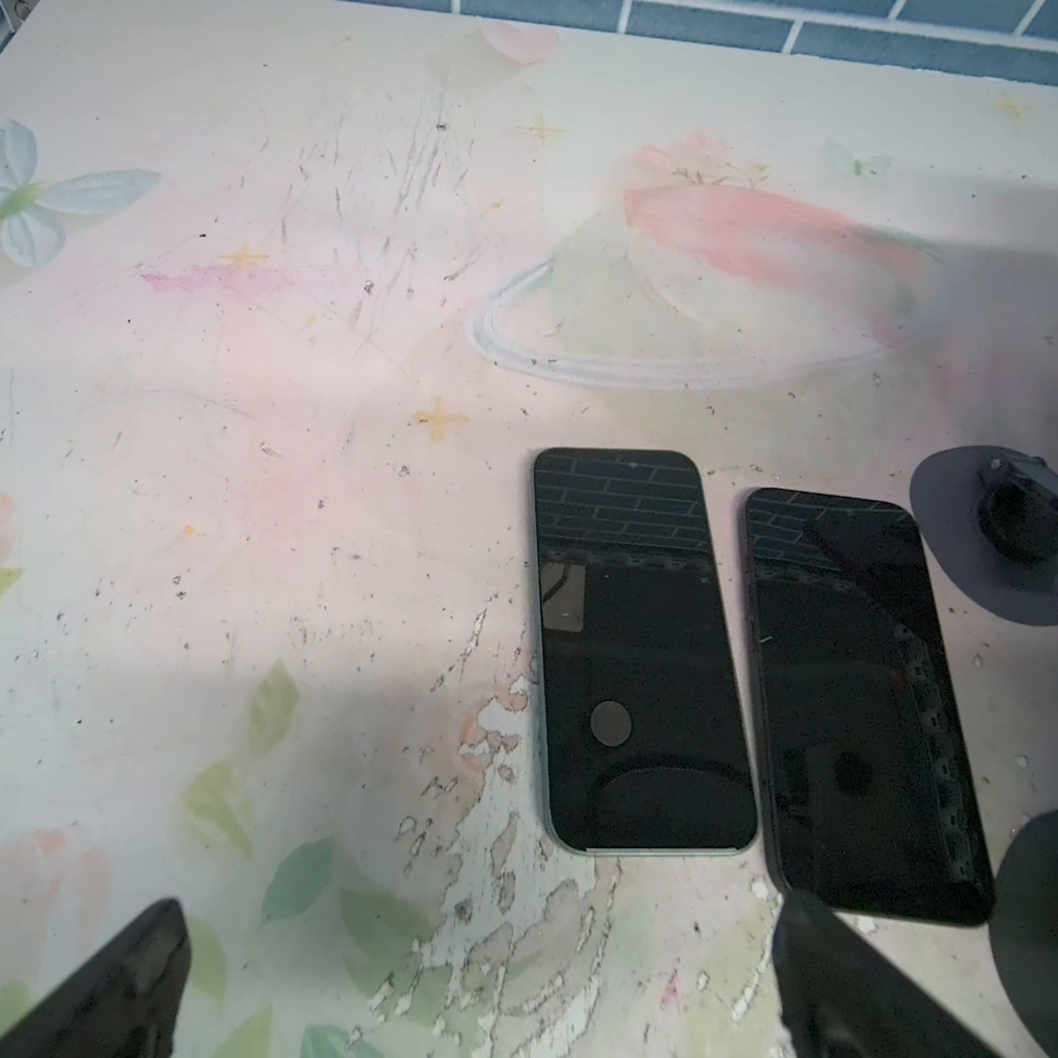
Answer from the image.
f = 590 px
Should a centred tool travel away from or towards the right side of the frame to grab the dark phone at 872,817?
towards
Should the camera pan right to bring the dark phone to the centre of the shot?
yes
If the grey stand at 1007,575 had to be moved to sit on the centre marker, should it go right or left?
left
